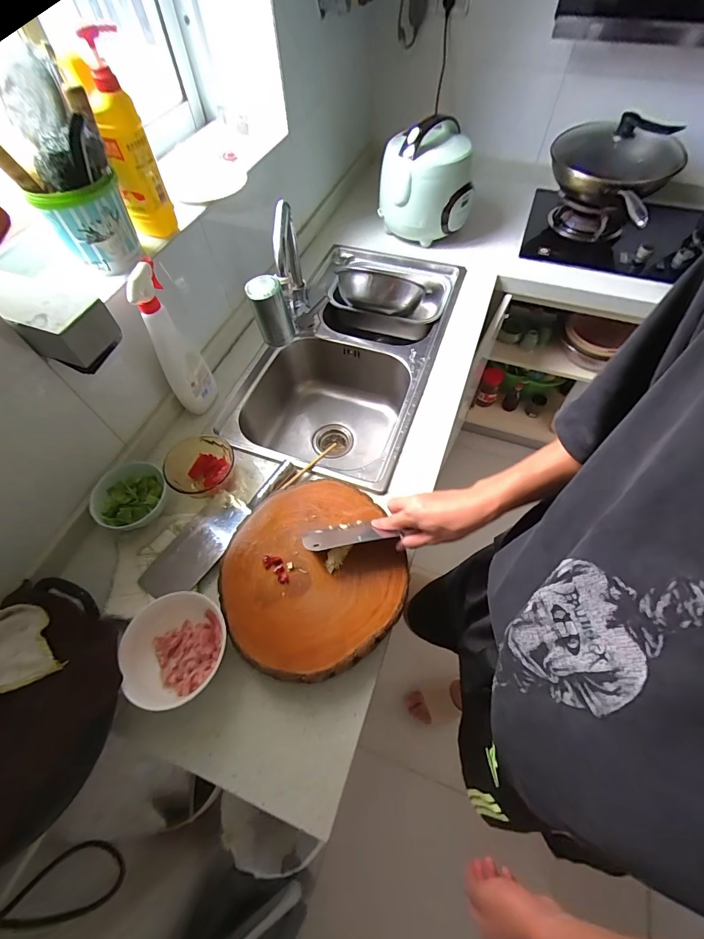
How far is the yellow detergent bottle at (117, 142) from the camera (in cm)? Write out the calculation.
Endpoints: (84, 24), (152, 239)
Real span ≈ 34.6 cm
Span in pixels = sqrt((152 - 84)^2 + (239 - 24)^2) = 225 px
Focal length ≈ 380 px
Distance = focal length * real span / span in pixels = 380 * 34.6 / 225 = 58.4 cm
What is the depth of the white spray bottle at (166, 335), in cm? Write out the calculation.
Endpoints: (132, 270), (207, 410)
Real span ≈ 29.4 cm
Span in pixels = sqrt((207 - 132)^2 + (410 - 270)^2) = 159 px
Distance = focal length * real span / span in pixels = 380 * 29.4 / 159 = 70.3 cm
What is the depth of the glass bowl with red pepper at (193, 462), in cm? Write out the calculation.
Endpoints: (162, 465), (233, 465)
Real span ≈ 13.6 cm
Span in pixels = 233 - 162 = 71 px
Distance = focal length * real span / span in pixels = 380 * 13.6 / 71 = 72.8 cm
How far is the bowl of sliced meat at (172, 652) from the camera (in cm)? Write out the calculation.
Endpoints: (172, 593), (172, 709)
Real span ≈ 16.9 cm
Span in pixels = 709 - 593 = 116 px
Distance = focal length * real span / span in pixels = 380 * 16.9 / 116 = 55.4 cm
